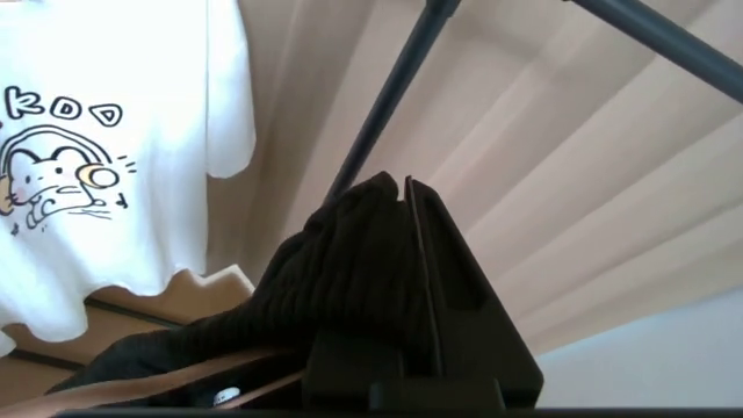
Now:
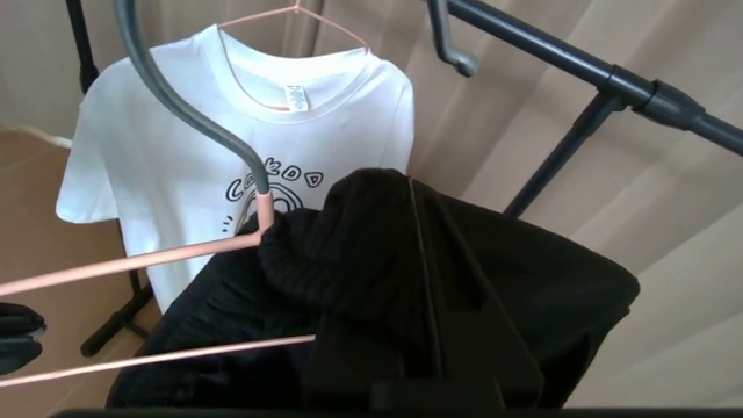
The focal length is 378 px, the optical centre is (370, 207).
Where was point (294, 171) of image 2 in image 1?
[68, 105]
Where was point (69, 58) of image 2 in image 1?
out of view
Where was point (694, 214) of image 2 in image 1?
[569, 115]
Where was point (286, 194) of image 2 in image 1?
[72, 140]
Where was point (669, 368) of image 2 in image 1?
[546, 266]
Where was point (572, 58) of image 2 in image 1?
out of view
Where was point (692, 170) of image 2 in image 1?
[567, 66]
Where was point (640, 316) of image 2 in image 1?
[521, 224]
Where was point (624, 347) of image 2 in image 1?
[508, 254]
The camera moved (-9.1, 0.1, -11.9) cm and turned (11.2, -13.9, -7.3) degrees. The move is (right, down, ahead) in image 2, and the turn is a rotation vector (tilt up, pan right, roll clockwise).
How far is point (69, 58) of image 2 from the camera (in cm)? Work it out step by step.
In image 1: out of view, so can't triangulate
Depth ≈ 102.7 cm
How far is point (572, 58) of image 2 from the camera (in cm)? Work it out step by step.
In image 1: out of view, so can't triangulate
Depth ≈ 35.3 cm
